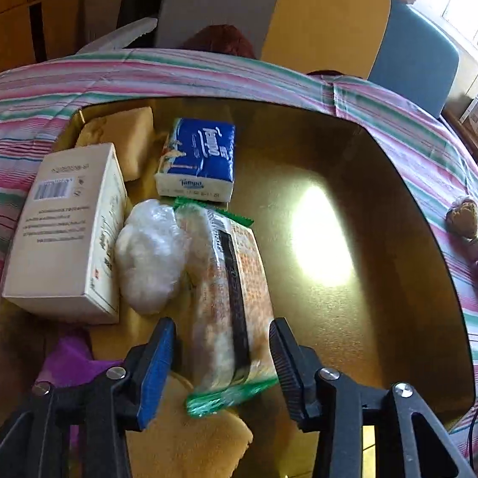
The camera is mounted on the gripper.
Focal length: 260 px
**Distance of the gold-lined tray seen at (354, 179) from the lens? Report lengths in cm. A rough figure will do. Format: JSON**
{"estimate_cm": 24}

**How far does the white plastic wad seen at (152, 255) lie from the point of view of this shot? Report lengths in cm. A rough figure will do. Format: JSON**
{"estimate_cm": 13}

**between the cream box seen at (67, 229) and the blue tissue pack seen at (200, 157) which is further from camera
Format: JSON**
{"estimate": "blue tissue pack"}

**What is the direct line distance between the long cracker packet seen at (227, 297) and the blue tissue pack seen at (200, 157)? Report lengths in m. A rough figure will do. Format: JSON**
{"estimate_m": 0.10}

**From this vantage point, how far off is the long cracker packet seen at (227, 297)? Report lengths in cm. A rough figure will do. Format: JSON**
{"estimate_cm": 12}

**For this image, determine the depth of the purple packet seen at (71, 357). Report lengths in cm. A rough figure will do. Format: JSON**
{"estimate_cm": 10}

